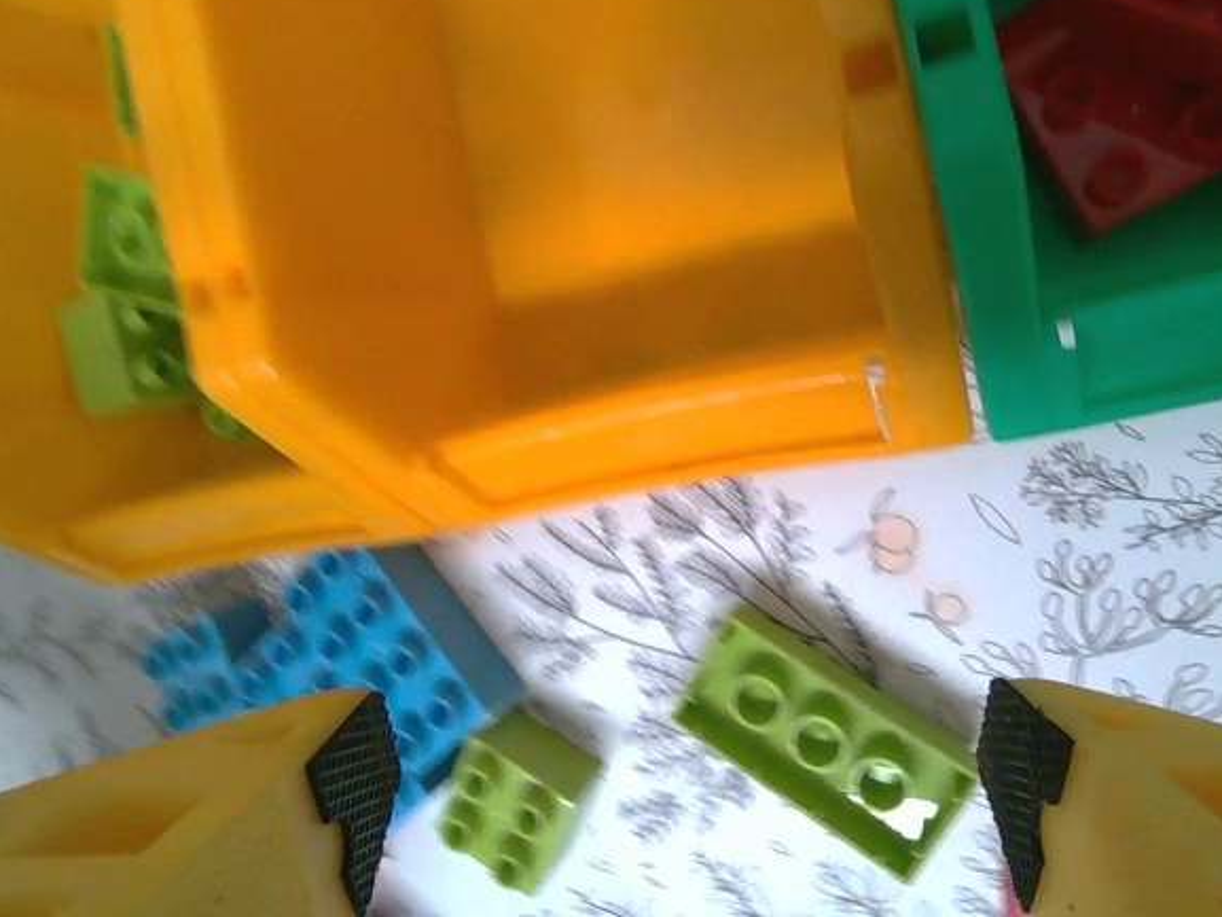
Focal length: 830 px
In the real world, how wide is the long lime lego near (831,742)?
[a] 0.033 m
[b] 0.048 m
[a] 0.033 m
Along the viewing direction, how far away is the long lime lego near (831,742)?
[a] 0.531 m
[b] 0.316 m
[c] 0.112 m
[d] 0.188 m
[d] 0.188 m
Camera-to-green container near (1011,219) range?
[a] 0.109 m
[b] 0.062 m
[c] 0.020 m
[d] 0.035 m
[a] 0.109 m
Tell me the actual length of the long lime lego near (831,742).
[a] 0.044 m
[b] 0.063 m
[b] 0.063 m
